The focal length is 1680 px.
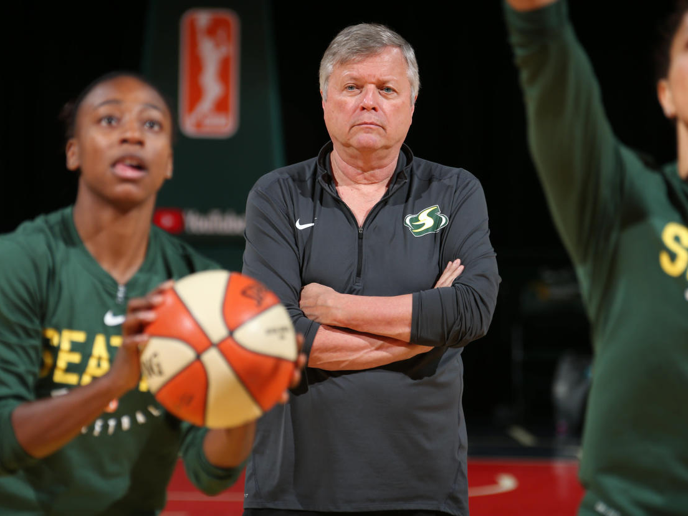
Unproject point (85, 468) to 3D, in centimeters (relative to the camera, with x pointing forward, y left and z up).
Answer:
(558, 85, -70)

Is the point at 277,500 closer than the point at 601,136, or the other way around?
the point at 601,136

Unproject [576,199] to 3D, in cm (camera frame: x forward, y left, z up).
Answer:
(409, -57, 14)

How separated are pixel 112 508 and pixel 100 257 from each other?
0.95 meters

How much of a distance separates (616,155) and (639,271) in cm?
32

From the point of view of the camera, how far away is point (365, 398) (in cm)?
509

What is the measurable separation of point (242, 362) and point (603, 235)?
967 millimetres

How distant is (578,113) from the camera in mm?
3924

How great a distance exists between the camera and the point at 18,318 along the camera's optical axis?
549 centimetres

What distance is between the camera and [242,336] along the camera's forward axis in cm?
435

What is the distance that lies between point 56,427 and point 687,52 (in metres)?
2.15

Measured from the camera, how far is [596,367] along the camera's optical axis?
13.6 ft

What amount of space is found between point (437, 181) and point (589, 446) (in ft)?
6.09

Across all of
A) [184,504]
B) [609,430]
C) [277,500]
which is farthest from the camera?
[184,504]

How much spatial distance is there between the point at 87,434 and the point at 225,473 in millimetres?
603

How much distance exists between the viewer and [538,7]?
3809 mm

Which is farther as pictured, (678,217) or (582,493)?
(582,493)

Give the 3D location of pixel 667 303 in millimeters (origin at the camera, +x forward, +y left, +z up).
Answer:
(3957, -760, -106)

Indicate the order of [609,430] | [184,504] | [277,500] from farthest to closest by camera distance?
[184,504]
[277,500]
[609,430]

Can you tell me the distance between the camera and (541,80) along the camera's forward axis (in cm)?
387

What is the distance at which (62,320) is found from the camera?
5.69 metres

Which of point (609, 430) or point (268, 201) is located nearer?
point (609, 430)

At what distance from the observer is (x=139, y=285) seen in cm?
600
